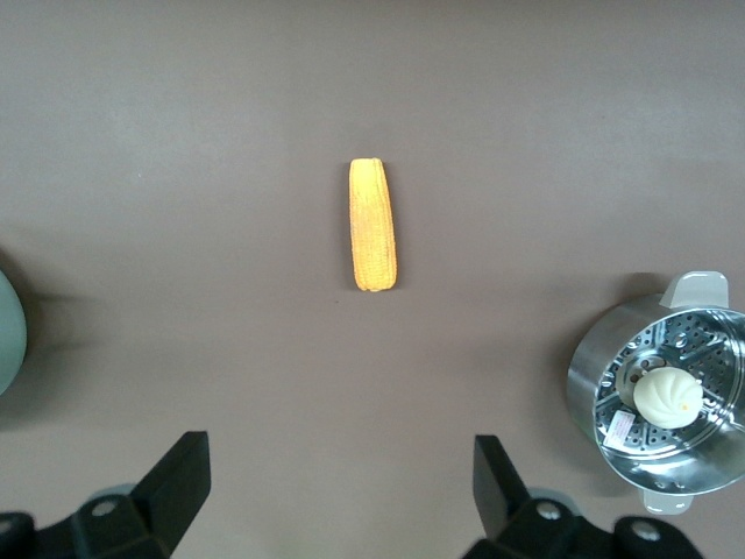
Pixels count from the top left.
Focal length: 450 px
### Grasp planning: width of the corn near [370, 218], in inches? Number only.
1.8

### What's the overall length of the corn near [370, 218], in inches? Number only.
6.0

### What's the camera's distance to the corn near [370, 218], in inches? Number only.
20.1

